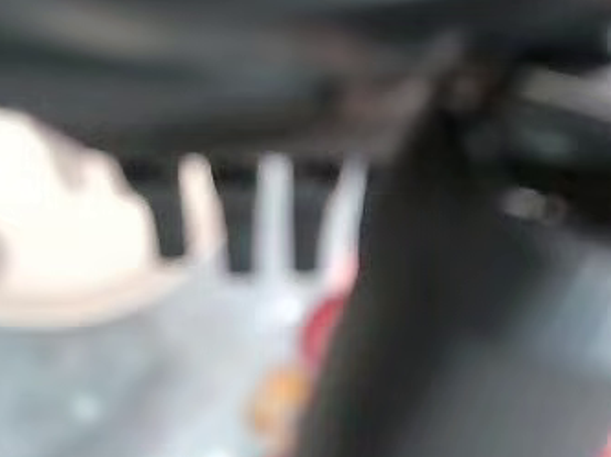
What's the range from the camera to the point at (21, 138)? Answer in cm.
I'd estimate 17.9 cm.

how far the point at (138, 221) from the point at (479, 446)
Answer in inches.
It comes to 7.8 in.

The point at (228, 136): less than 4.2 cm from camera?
no

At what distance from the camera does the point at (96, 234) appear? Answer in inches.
It's 8.2 in away.

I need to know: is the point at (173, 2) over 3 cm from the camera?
yes

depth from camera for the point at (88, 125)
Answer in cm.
Looks like 6.6 cm.

